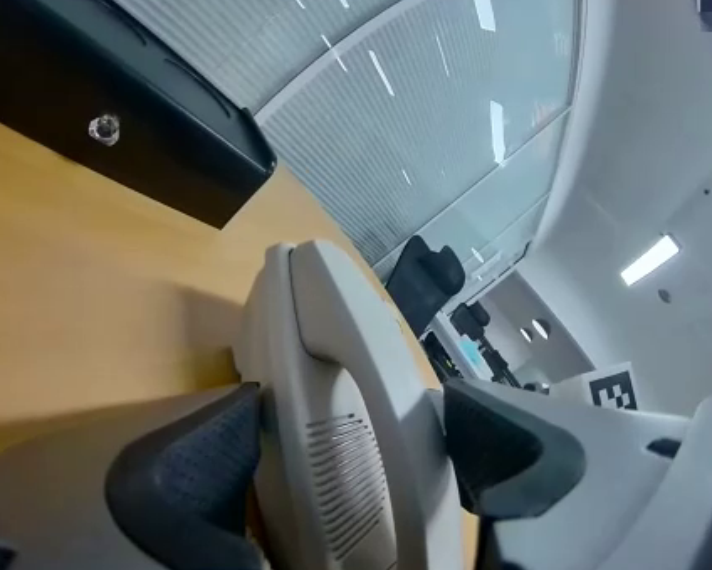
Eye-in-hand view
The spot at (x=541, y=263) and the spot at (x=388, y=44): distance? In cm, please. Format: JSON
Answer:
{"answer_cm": 419.4}
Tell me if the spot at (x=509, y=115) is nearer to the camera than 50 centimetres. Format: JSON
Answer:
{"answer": false}
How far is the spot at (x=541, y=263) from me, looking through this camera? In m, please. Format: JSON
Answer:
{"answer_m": 3.565}
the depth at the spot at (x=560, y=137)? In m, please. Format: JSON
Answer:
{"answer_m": 1.368}
